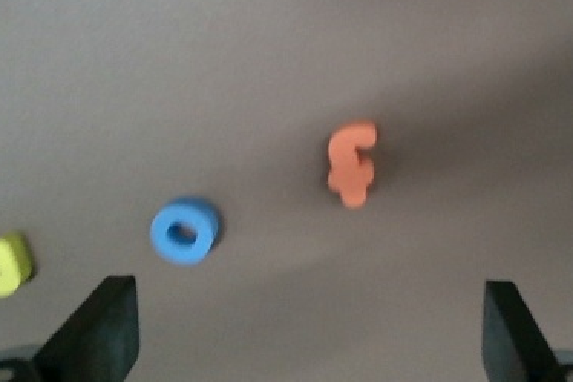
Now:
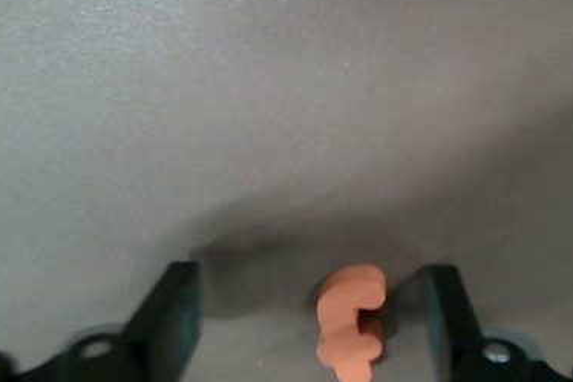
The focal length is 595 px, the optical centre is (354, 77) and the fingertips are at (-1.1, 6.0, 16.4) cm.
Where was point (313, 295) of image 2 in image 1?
[325, 140]
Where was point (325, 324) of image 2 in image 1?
[334, 161]
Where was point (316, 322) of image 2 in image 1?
[327, 159]
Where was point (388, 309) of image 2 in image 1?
[377, 147]
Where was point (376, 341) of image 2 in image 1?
[370, 172]
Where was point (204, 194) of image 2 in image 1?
[250, 66]
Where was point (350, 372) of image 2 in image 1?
[351, 195]
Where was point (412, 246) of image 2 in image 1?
[397, 107]
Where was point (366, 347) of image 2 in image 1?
[363, 177]
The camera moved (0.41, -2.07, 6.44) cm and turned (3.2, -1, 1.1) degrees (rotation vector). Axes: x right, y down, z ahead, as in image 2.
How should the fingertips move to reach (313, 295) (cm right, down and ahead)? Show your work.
In image 1: (325, 140)
Lens distortion: small
With the camera's turn undone = (325, 140) rotated by (-3.2, 1, -1.1) degrees = (337, 174)
Disparity in y = 174 − 295 = -121 px
Pixels from centre = 174 − 77 = 97 px
Depth = (focal length × move down − pixels from centre × move ahead) / disparity = (595 × (-2.07) − 97 × 6.44) / (-121) = (-1231.65 − 624.68) / (-121) = -1856.33 / (-121) = 15.3 cm
Right of the camera = (x − centre x) × depth / focal length = (313 − 354) × 15.3 / 595 = -1.1 cm
Down from the camera = (y − centre y) × depth / focal length = (295 − 77) × 15.3 / 595 = 5.6 cm
From the fingertips = (right, down, depth) − fingertips = (-1.1, 5.6, 15.3) − (-1.1, 6.0, 16.4) = (0.0, -0.4, -1.1) cm
Between the fingers? yes
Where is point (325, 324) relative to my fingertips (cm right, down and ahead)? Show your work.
In image 1: (334, 161)
Lens distortion: small
With the camera's turn undone = (334, 161) rotated by (-3.2, 1, -1.1) degrees = (346, 195)
Disparity in y = 195 − 324 = -129 px
Pixels from centre = 195 − 77 = 118 px
Depth = (focal length × move down − pixels from centre × move ahead) / disparity = (595 × (-2.07) − 118 × 6.44) / (-129) = (-1231.65 − 759.92) / (-129) = -1991.57 / (-129) = 15.4 cm
Right of the camera = (x − centre x) × depth / focal length = (325 − 354) × 15.4 / 595 = -0.8 cm
Down from the camera = (y − centre y) × depth / focal length = (324 − 77) × 15.4 / 595 = 6.4 cm
From the fingertips = (right, down, depth) − fingertips = (-0.8, 6.4, 15.4) − (-1.1, 6.0, 16.4) = (0.3, 0.4, -1.0) cm
Between the fingers? yes
